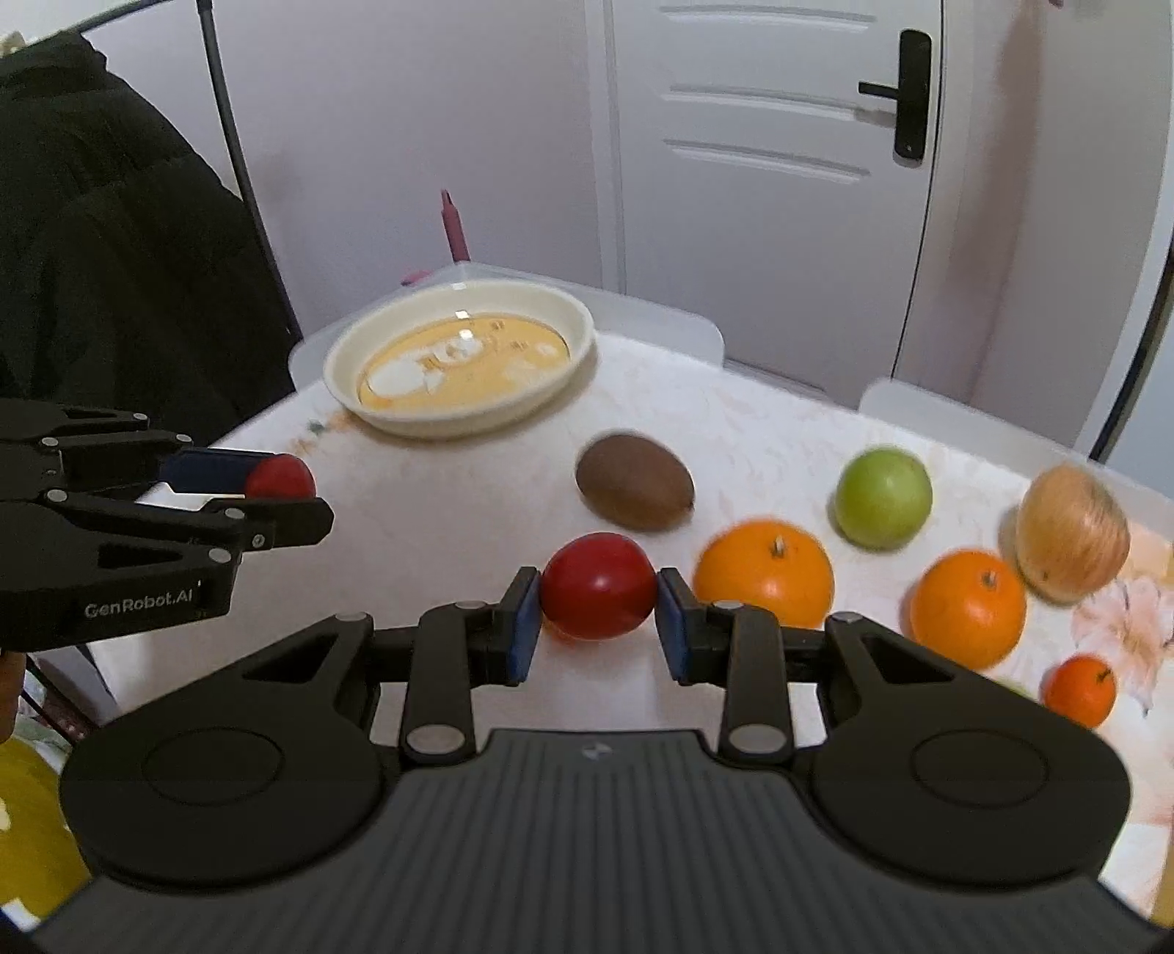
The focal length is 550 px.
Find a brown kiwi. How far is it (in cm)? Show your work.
Position in the image: (633, 481)
Opposite edges: (580, 456), (691, 509)
Size in pixels = √((691 − 580)² + (509 − 456)²) = 123 px
True size ≈ 6.3 cm
Depth = focal length × true size / size in pixels = 550 × 6.3 / 123 = 28.2 cm
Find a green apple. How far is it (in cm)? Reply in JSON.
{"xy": [886, 492], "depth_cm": 23.5}
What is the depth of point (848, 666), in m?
0.07
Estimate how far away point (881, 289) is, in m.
1.04
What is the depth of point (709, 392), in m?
0.37
